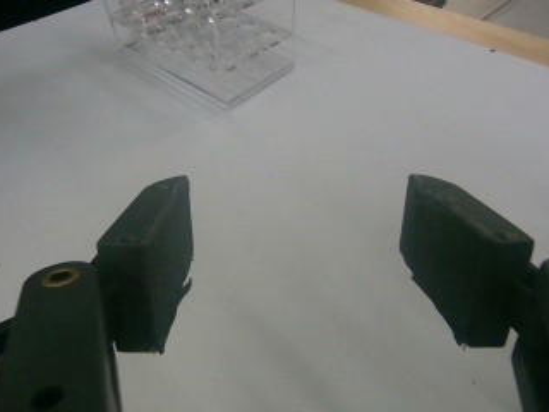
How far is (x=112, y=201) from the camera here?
0.760 ft

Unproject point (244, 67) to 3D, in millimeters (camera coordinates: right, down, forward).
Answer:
(-25, -117, 314)

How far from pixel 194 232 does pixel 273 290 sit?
5.9cm

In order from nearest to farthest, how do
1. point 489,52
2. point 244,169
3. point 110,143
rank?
point 244,169 < point 110,143 < point 489,52

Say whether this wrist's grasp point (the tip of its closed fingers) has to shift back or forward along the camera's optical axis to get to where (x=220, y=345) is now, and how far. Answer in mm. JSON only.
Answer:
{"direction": "forward", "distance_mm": 60}

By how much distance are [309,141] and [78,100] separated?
0.643 feet

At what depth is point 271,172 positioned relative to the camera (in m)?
0.245

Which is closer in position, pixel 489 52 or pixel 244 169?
pixel 244 169

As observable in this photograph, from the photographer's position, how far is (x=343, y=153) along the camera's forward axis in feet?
0.834

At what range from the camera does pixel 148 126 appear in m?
0.280

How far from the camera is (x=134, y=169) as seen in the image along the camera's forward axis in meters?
0.250

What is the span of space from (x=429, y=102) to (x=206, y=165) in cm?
17.8

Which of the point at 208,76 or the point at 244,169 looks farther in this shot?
the point at 208,76

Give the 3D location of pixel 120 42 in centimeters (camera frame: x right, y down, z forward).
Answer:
(-15.3, -16.3, 36.8)

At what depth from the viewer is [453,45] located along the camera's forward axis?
1.126 feet

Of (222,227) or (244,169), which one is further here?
(244,169)

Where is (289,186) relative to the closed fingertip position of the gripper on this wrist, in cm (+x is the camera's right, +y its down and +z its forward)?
(0.2, -1.9, 12.3)

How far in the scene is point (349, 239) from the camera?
20.9 cm

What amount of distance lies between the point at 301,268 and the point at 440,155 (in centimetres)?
12.9

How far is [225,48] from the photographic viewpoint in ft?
0.934

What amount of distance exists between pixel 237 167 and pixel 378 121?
0.111 meters

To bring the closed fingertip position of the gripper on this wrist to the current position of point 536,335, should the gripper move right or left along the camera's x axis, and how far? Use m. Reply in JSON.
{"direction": "right", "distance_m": 0.039}

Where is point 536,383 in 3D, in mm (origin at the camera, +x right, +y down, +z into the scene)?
(46, 31, 65)

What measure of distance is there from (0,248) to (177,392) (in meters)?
0.138

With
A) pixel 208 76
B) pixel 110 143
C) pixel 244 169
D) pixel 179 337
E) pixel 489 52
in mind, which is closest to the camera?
pixel 179 337

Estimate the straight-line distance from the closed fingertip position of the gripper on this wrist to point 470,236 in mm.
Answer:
49

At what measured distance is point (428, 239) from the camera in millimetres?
91
